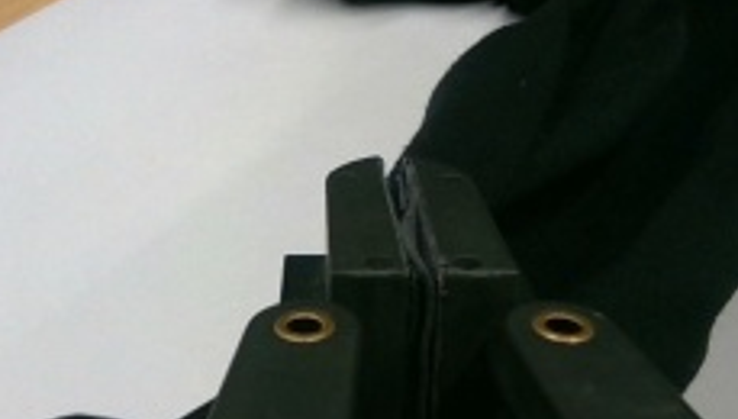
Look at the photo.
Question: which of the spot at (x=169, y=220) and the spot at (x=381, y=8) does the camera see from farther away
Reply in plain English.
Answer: Of the spot at (x=169, y=220) and the spot at (x=381, y=8), the one with the larger depth is the spot at (x=381, y=8).

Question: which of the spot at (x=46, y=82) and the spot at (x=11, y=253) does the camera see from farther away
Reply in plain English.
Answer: Of the spot at (x=46, y=82) and the spot at (x=11, y=253), the one with the larger depth is the spot at (x=46, y=82).

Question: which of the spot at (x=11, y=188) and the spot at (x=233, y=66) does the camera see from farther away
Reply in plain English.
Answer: Of the spot at (x=11, y=188) and the spot at (x=233, y=66), the one with the larger depth is the spot at (x=233, y=66).

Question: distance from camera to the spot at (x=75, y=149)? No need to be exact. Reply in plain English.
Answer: The spot at (x=75, y=149) appears at a camera distance of 30 centimeters.

